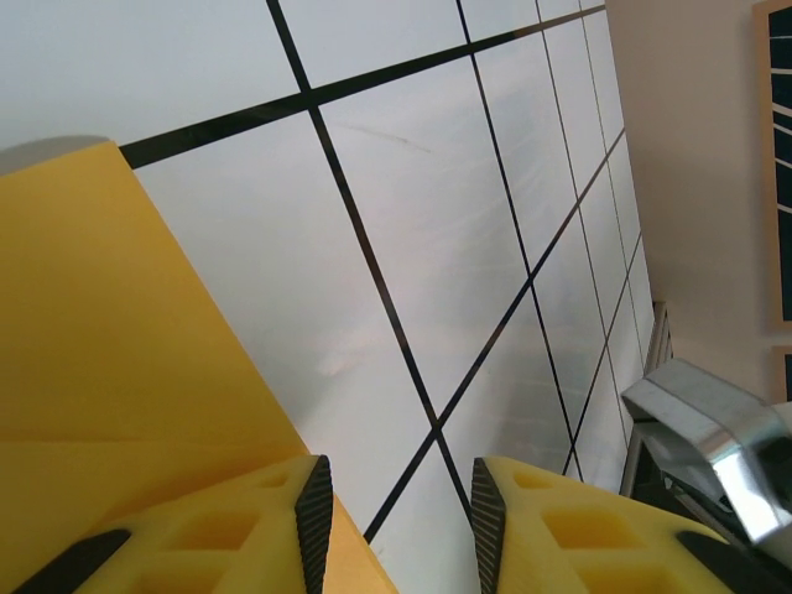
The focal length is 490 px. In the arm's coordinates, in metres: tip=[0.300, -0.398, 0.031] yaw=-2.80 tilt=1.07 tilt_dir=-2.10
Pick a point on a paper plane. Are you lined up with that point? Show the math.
Paper plane: pixel (111, 322)
Spot straight below the gripper: (308, 463)
Offset right in the picture ≈ -0.044 m
Offset up in the picture ≈ 0.028 m
Picture right, in the arm's axes = (cos(yaw), sin(yaw)) = (cos(-2.80), sin(-2.80)) = (-0.942, -0.335)
Picture up, in the arm's axes = (-sin(yaw), cos(yaw)) = (0.335, -0.942)
Move = offset right · picture right + offset up · picture up = -0.044 · (-0.942, -0.335) + 0.028 · (0.335, -0.942) = (0.051, -0.012) m
New position = tip + move = (0.300, -0.398) + (0.051, -0.012) = (0.351, -0.410) m
Length of the move = √(0.051² + (-0.012)²) = 0.052 m
Lined up (within 0.02 m)? 0.052 ≥ 0.02, so no
